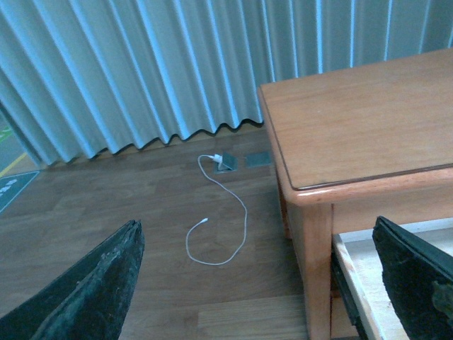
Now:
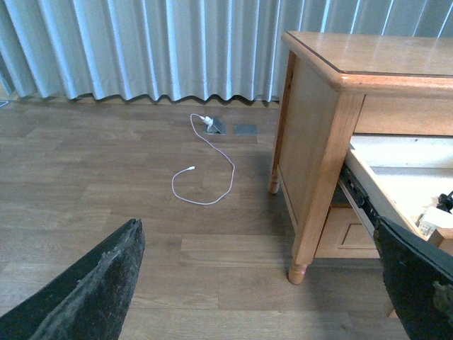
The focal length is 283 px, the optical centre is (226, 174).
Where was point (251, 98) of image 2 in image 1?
[260, 121]
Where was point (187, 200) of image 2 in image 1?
[203, 261]
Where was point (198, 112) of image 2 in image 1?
[209, 147]
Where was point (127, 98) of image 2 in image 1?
[139, 146]
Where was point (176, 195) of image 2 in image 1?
[191, 257]
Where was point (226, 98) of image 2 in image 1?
[234, 125]
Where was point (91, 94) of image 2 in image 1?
[107, 149]
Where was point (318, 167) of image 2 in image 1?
[304, 267]
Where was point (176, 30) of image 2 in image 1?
[171, 74]
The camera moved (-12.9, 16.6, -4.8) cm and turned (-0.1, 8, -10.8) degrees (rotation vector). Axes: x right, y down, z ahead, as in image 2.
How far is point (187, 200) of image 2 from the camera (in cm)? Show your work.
Match in image 1: (203, 261)
Lens distortion: small
Without the rotation = (203, 261) rotated by (0.1, -8, 10.8) degrees = (146, 253)
Parallax in y = 253 - 200 = 53 px
Pixels from centre = 253 - 174 = 79 px
Depth = (focal length * move down - pixels from centre * move ahead) / parallax = (283 * 16.6 - 79 * (-4.8)) / 53 = (4697.8 - (-379.2)) / 53 = 5077 / 53 = 95.8 cm
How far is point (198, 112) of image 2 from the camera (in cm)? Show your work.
Match in image 1: (209, 147)
Lens distortion: small
Without the rotation = (209, 147) rotated by (0.1, -8, 10.8) degrees = (175, 140)
Parallax in y = 140 - 112 = 28 px
Pixels from centre = 140 - 174 = -34 px
Depth = (focal length * move down - pixels from centre * move ahead) / parallax = (283 * 16.6 - (-34) * (-4.8)) / 28 = (4697.8 - 163.2) / 28 = 4534.6 / 28 = 162.0 cm
